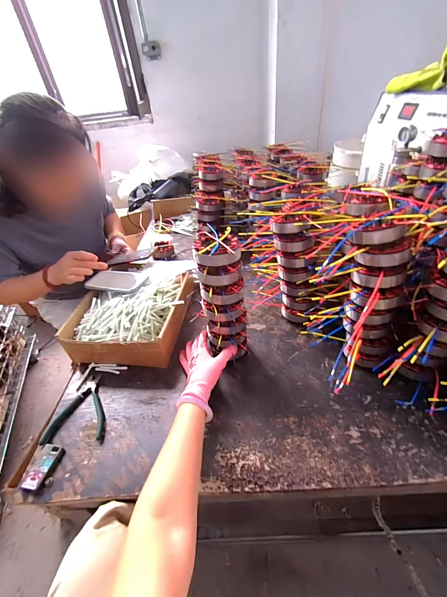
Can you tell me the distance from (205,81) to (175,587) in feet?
6.856

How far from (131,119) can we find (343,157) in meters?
1.340

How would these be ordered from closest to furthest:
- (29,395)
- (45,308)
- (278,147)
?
(45,308), (278,147), (29,395)

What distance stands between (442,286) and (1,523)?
1392 millimetres

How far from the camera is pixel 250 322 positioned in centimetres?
70.6

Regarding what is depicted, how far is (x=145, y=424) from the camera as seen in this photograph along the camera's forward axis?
503 mm

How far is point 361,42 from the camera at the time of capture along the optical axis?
162.5 cm

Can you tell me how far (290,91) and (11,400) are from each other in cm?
186.5

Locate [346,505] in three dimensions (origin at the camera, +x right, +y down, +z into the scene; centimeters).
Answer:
(36.9, 62.0, 80.1)

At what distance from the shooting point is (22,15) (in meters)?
1.432

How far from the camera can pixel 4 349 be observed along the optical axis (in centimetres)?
111.9

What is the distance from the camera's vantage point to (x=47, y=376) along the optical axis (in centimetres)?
130.6

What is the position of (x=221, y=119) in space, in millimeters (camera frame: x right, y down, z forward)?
(-14, -1158, 1721)

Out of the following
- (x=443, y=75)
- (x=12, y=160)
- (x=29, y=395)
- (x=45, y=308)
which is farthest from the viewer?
(x=29, y=395)

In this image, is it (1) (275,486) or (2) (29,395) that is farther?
(2) (29,395)

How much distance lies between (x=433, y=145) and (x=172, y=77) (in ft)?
5.464

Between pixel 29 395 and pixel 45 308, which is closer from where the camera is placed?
pixel 45 308

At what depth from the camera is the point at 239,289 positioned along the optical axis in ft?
1.683

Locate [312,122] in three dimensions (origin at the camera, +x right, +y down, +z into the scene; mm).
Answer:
(457, -901, 1368)

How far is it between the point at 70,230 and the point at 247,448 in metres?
0.738

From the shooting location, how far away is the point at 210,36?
4.809 feet

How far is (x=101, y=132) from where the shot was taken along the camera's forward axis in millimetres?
1683
